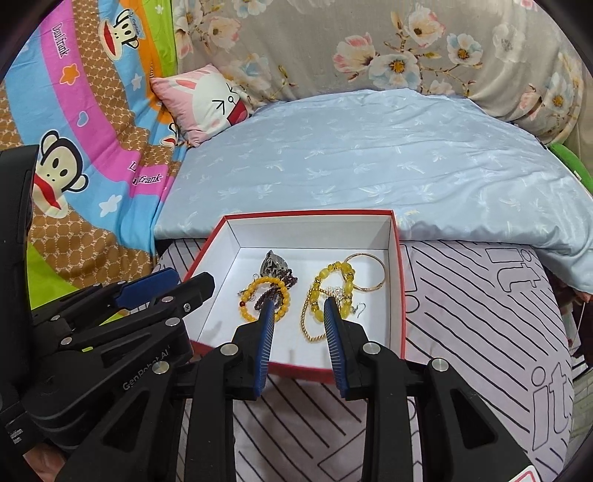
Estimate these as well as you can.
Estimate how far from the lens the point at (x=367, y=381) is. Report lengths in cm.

6.6 centimeters

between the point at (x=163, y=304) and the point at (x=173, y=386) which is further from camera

the point at (x=163, y=304)

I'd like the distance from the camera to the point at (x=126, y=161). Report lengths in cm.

45.3 centimeters

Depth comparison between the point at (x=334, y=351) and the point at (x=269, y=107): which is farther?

the point at (x=269, y=107)

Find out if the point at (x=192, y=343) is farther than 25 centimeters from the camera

nope

